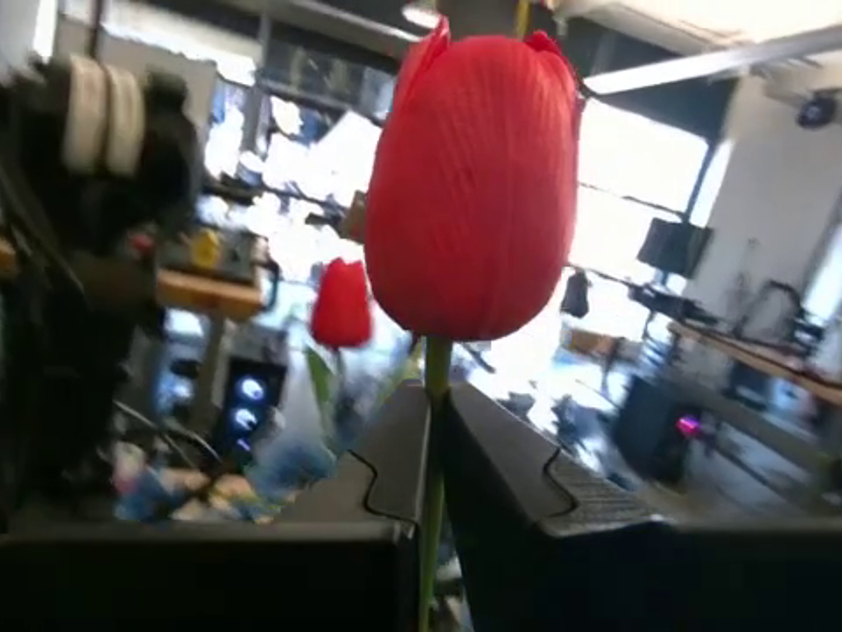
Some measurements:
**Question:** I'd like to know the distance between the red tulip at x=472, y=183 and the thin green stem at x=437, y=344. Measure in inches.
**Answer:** Roughly 1.1 in.

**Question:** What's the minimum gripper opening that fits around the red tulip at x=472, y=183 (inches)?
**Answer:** Maybe 1.3 in.

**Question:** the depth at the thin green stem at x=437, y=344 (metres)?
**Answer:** Maybe 0.100 m.

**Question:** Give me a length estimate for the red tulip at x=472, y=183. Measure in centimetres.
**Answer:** around 4.9 cm

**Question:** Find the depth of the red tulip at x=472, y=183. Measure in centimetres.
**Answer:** Around 9.1 cm.

